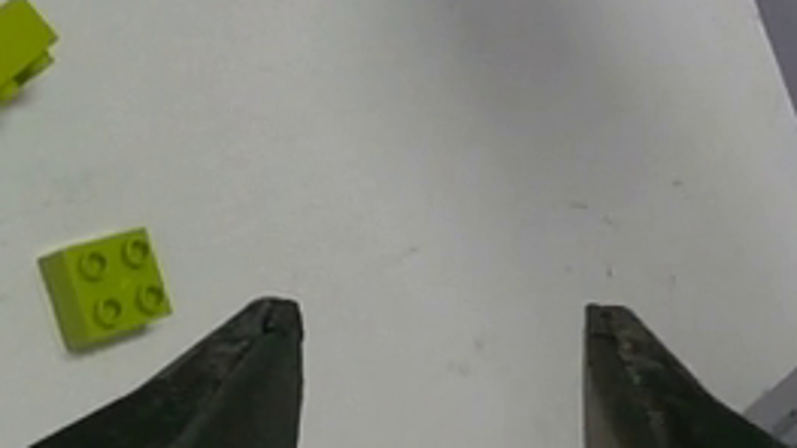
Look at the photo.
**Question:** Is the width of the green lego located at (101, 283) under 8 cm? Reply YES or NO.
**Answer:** YES

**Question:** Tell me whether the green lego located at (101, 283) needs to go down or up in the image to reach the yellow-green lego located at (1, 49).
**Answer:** up

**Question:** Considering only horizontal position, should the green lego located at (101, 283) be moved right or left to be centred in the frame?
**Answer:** right

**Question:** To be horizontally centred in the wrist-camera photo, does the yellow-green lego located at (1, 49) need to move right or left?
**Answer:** right

